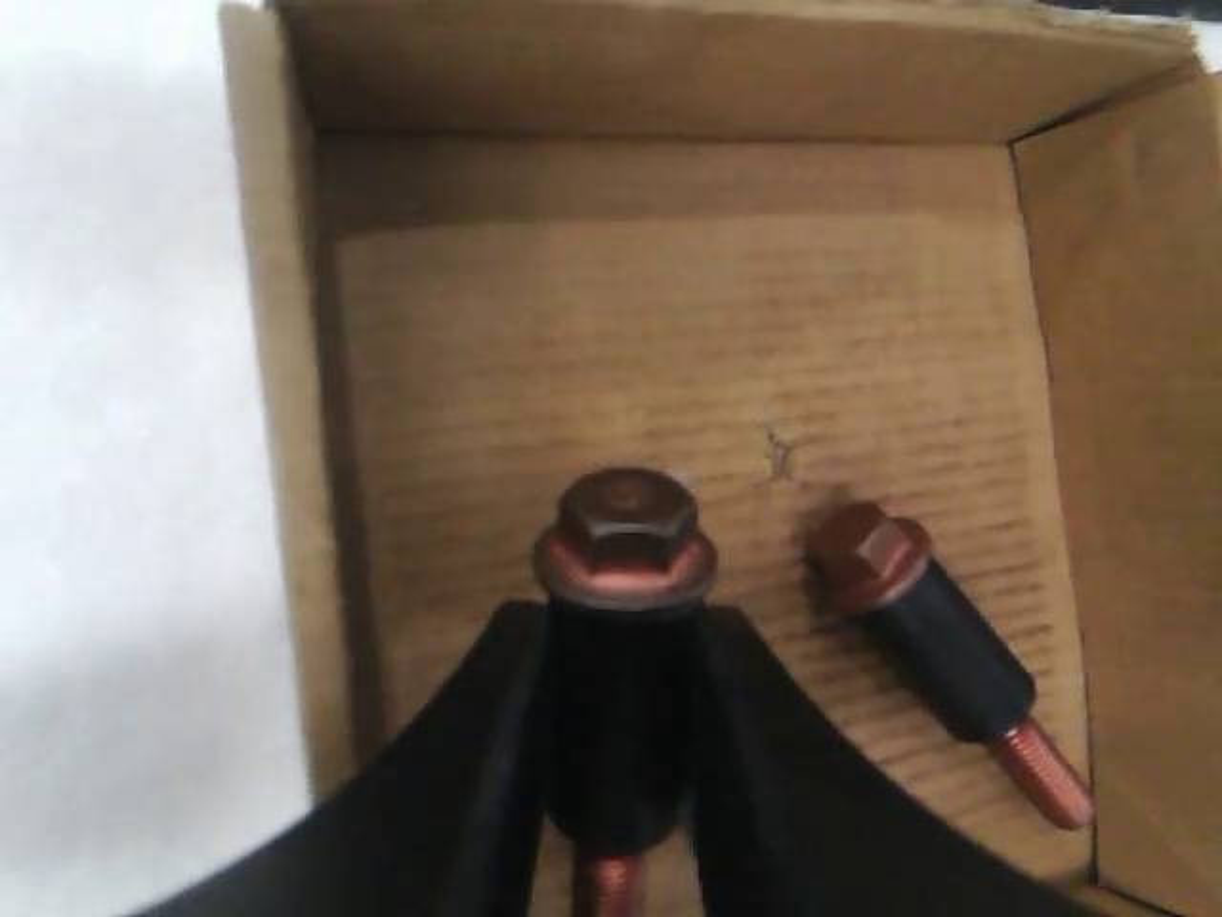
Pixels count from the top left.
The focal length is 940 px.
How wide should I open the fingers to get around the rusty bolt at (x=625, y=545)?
About 1.9 cm.
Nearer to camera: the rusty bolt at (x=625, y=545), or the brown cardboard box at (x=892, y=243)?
The rusty bolt is closer to the camera.
